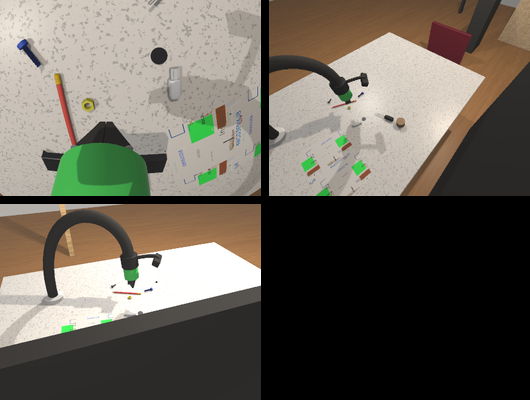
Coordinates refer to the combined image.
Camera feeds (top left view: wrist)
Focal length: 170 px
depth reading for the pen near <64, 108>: 23.0 centimeters
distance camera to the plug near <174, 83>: 22.0 centimeters
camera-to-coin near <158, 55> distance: 21.4 centimeters
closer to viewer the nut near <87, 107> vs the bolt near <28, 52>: The bolt
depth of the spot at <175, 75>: 21.6 centimeters
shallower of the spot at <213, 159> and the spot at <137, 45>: The spot at <137, 45>
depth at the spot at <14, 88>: 21.8 centimeters
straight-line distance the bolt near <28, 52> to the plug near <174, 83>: 19.5 centimeters
